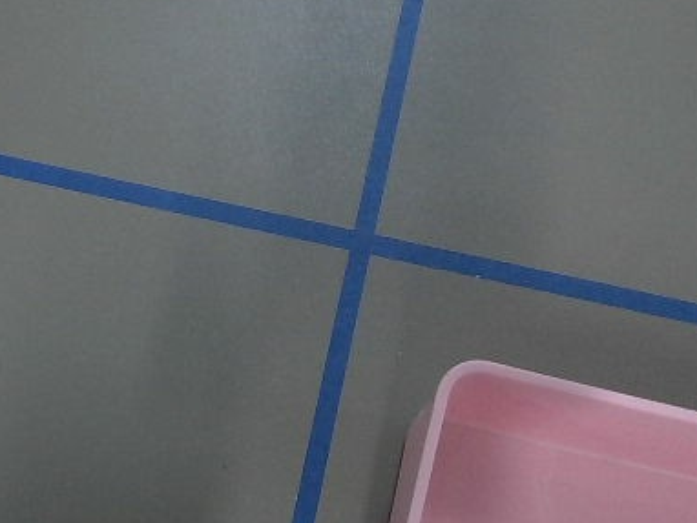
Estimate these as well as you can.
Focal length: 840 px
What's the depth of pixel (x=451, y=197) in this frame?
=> Its depth is about 16.6 inches.
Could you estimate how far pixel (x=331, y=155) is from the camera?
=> Roughly 16.5 inches from the viewpoint.
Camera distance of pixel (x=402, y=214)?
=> Depth: 16.4 inches.
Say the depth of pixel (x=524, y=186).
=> Its depth is about 16.8 inches.
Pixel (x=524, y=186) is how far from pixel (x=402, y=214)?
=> My estimate is 2.4 inches.
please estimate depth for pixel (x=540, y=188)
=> The camera is 16.8 inches from pixel (x=540, y=188).
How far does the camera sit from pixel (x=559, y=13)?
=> Estimated at 17.8 inches.
